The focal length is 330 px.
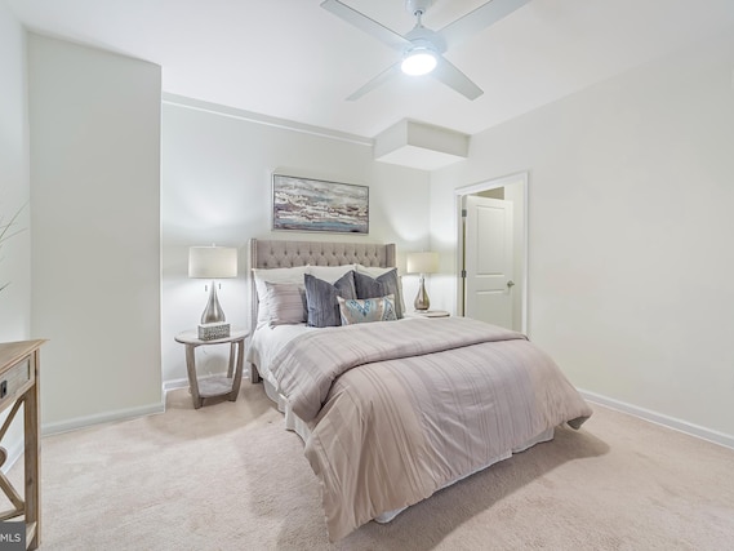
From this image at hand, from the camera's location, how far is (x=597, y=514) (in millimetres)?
1572

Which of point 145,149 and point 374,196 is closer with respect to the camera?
point 145,149

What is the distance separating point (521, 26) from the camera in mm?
2168

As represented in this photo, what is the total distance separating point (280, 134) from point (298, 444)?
2.97 metres

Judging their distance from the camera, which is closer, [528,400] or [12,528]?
[12,528]

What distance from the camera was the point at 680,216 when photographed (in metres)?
2.45

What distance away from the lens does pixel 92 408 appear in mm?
2226

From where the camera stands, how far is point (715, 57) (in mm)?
2303

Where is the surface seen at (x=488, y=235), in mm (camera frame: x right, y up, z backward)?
(1549, 520, -4341)

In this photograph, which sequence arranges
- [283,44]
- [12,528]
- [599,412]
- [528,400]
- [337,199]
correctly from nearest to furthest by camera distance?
[12,528] → [528,400] → [283,44] → [599,412] → [337,199]

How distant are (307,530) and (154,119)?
2.86 metres

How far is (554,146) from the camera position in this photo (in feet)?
10.4

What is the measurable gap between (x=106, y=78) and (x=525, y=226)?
12.4 ft

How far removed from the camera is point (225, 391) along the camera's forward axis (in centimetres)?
267

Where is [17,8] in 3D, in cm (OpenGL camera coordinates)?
(-211, 161, -186)

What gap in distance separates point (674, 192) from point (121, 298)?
13.3ft

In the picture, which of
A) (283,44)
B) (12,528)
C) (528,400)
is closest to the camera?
(12,528)

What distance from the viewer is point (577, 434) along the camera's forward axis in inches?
90.3

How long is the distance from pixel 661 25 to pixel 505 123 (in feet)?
4.80

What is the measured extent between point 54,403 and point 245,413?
4.12ft

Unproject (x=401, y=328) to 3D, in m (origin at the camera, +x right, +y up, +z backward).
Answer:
(0.23, -0.37, -2.29)

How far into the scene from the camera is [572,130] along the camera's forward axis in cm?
305

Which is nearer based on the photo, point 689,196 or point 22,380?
point 22,380
